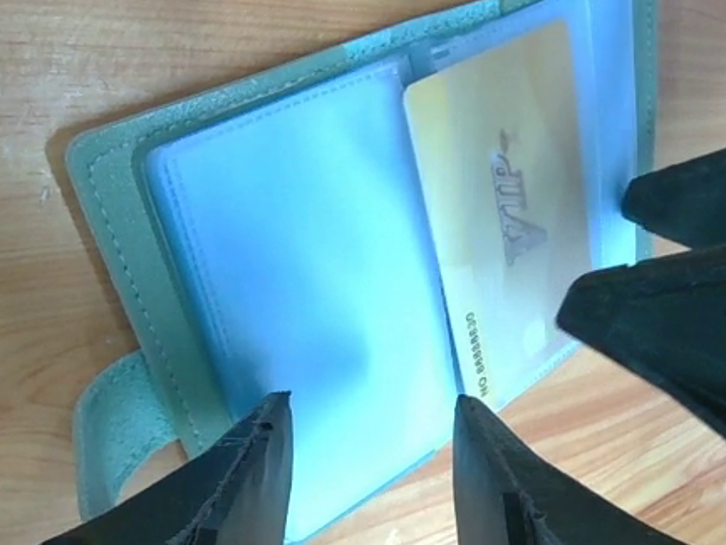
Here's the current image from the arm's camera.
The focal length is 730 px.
The Euclidean distance from the gripper fingertips to the strap is 48 millimetres.
Only counting the approach direction, the thin credit card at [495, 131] is forward of the fingertip plane by 60 millimetres.
To be in line with the thin credit card, the fingertips should slide 29 millimetres to the right.
